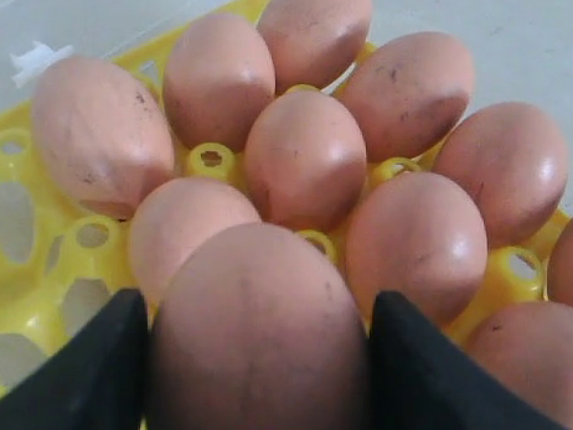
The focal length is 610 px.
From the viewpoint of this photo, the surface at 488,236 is 212 mm away.
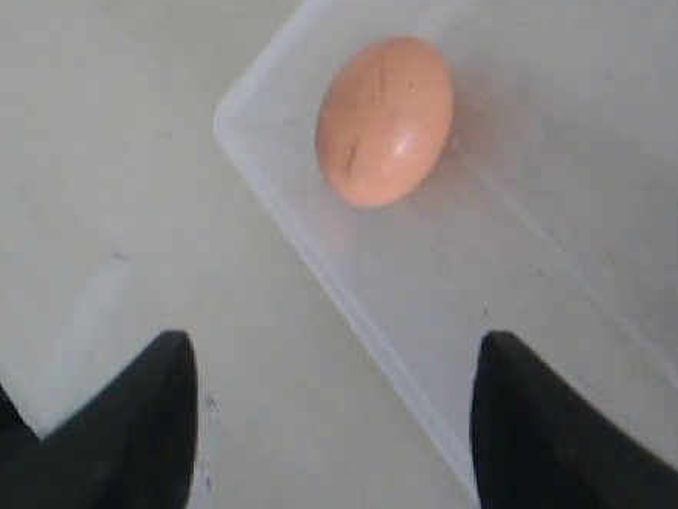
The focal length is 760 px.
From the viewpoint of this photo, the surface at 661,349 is 227 mm away.
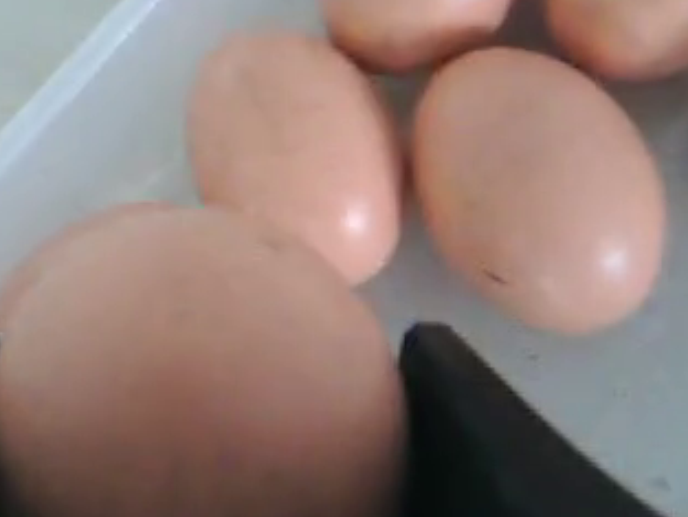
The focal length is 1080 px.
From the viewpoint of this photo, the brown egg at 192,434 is 92 mm away.
